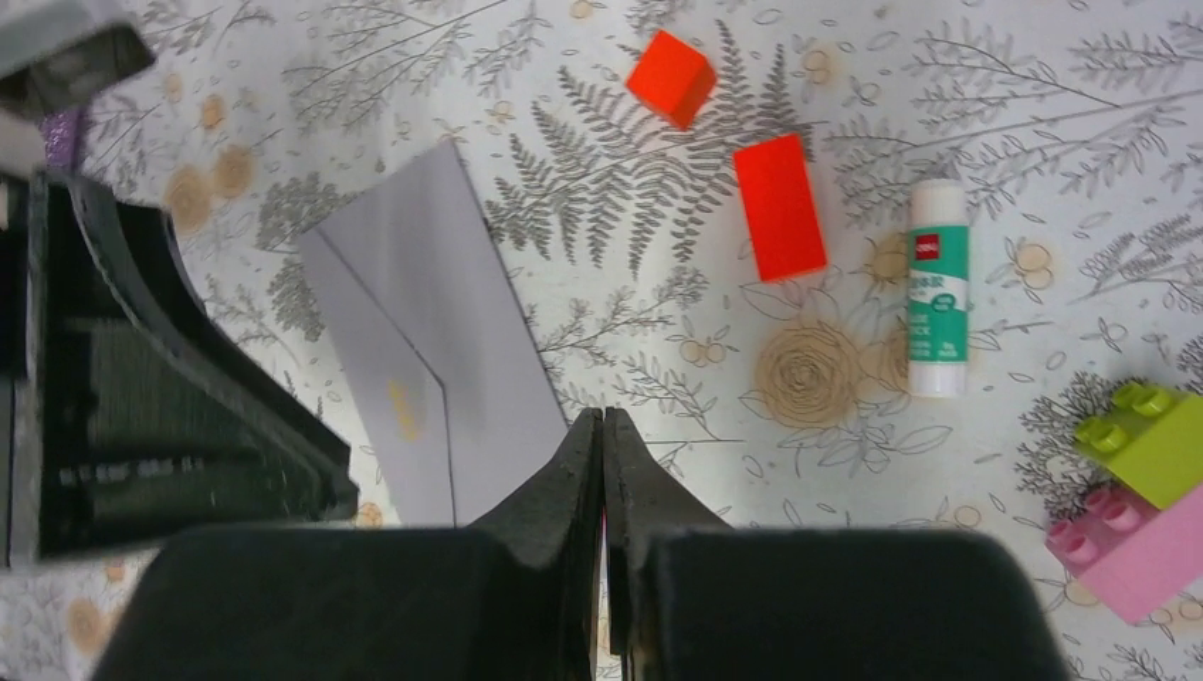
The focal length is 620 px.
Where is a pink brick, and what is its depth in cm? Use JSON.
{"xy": [1129, 546], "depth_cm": 18.6}
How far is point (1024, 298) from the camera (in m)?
0.219
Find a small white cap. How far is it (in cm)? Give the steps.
Pixel: (938, 195)
Edge pixels: (937, 179), (939, 224)
Span in the image = √((939 − 937)² + (224 − 179)²) = 45 px
Actual span ≈ 1.6 cm
Distance = focal length × actual span ÷ span in the image = 620 × 1.6 ÷ 45 = 22.0 cm
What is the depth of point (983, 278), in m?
0.223
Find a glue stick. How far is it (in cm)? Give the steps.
Pixel: (938, 305)
Edge pixels: (938, 179), (938, 396)
Span in the image = 396 − 179 = 217 px
Actual span ≈ 7.6 cm
Distance = focal length × actual span ÷ span in the image = 620 × 7.6 ÷ 217 = 21.7 cm
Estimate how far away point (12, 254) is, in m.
0.147
